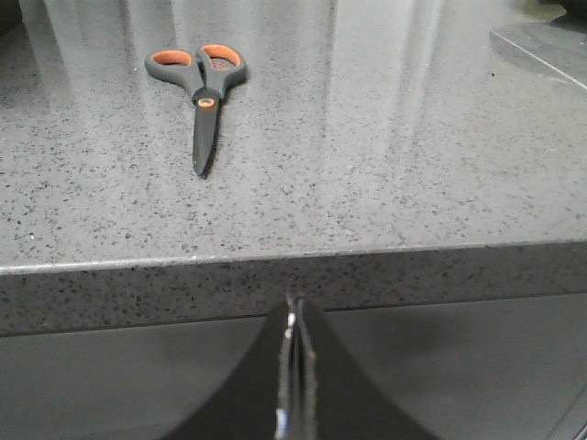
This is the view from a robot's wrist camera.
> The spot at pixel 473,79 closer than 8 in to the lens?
Nope.
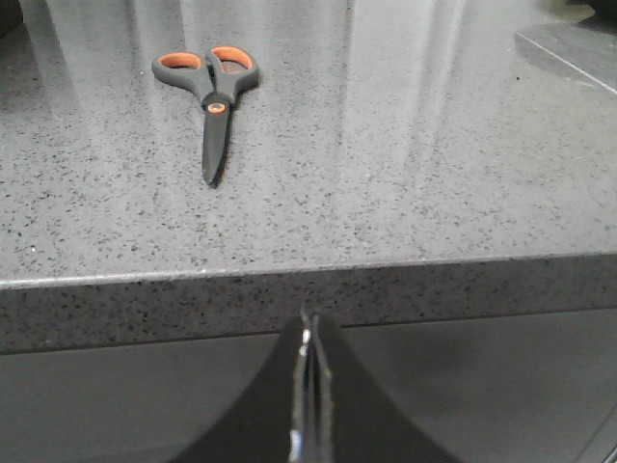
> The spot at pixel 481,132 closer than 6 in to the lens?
Nope.
